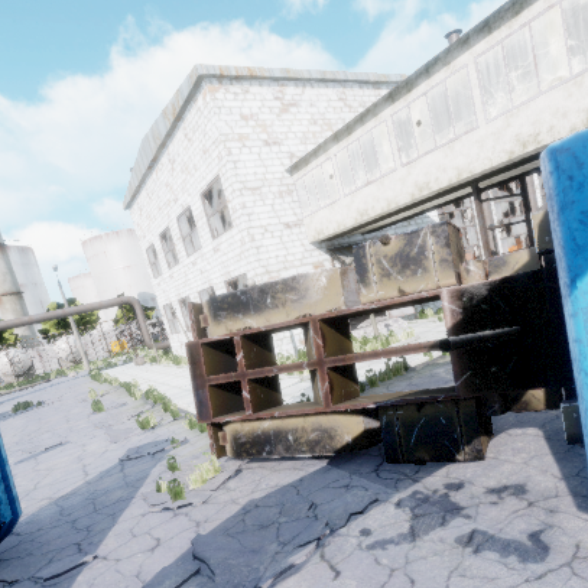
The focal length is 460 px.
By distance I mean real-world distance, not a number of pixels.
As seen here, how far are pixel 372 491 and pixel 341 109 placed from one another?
19.2 meters

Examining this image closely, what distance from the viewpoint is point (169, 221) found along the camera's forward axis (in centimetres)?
2746

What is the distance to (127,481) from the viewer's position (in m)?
8.67

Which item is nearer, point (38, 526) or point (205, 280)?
point (38, 526)

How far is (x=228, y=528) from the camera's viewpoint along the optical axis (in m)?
5.64

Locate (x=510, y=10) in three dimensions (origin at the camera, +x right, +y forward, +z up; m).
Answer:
(4.78, 10.44, 6.09)

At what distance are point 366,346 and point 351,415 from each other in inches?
385

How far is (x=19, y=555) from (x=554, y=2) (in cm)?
1355

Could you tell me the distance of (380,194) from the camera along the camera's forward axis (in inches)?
605

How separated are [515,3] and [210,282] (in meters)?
17.3

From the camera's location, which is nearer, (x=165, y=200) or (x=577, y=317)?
(x=577, y=317)

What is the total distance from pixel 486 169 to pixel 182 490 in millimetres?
10201

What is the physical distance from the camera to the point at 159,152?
83.8 feet

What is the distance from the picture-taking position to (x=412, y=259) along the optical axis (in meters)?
6.11

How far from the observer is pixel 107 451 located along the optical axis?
37.8ft

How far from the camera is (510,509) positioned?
425 centimetres

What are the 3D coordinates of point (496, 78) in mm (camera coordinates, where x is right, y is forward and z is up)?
(6410, 14786, 6653)

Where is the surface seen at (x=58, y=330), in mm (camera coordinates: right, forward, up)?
(-36007, 77073, -6217)

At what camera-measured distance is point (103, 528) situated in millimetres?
6780

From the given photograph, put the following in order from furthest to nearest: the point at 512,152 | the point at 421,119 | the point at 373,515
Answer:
the point at 421,119 → the point at 512,152 → the point at 373,515

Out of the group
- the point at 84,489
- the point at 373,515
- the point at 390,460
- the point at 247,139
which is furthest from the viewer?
the point at 247,139

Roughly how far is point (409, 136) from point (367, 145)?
2.00m
